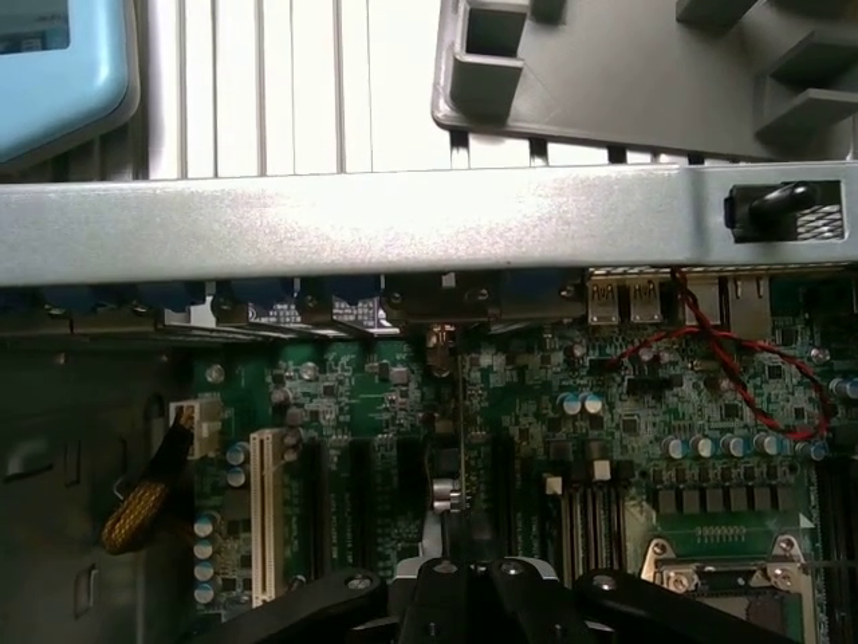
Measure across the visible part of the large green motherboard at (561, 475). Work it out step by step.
Actual size ≈ 27.5 cm
Opposite edges: (196, 460), (817, 487)
Size in the image = √((817 − 196)² + (487 − 460)²) = 622 px
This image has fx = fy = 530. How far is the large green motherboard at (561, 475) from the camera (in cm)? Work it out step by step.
Depth = focal length × actual size / size in the image = 530 × 27.5 / 622 = 23.4 cm
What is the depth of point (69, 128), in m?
0.23
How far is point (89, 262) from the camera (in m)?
0.08
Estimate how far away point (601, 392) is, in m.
0.23
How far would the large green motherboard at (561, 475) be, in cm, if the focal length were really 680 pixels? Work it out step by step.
Depth = focal length × actual size / size in the image = 680 × 27.5 / 622 = 30.1 cm
